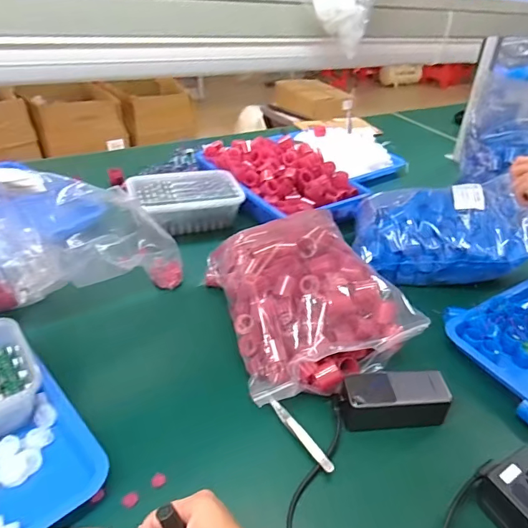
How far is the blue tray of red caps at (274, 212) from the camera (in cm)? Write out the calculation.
Edge pixels: (198, 155), (370, 194)
Actual size: about 39.6 cm
Apparent size = sqrt((370 - 198)^2 + (194 - 155)^2) = 176 px
Focal length: about 440 px
Distance from the camera = focal length * actual size / apparent size = 440 * 39.6 / 176 = 99.0 cm
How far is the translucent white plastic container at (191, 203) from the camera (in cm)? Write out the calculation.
Edge pixels: (130, 196), (240, 186)
Actual size: about 22.4 cm
Apparent size = sqrt((240 - 130)^2 + (196 - 186)^2) = 110 px
Distance from the camera = focal length * actual size / apparent size = 440 * 22.4 / 110 = 89.6 cm
